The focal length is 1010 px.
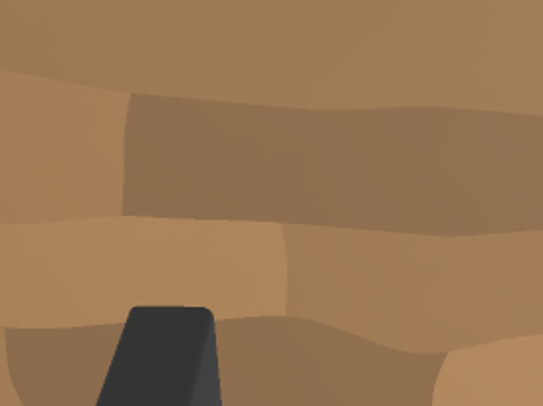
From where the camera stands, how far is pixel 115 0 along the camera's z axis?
27.0cm

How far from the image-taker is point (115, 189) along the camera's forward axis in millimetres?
302

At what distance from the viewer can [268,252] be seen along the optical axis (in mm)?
310

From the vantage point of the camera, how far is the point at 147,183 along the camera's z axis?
0.300 m

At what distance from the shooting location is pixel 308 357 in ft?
1.088

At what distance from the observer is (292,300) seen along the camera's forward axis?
0.319 meters
